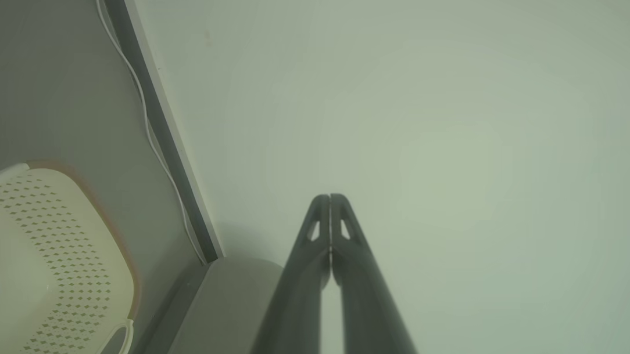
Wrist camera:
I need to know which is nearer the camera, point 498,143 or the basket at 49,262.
Should be the basket at 49,262.
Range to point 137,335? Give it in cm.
67.4 cm from the camera.
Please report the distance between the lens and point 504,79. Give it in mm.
623 mm, roughly.
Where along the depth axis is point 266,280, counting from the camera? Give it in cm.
76.4 cm, roughly.
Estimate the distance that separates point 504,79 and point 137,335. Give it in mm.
Looks like 1050 mm.
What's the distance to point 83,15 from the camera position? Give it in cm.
The camera is 59.3 cm from point 83,15.
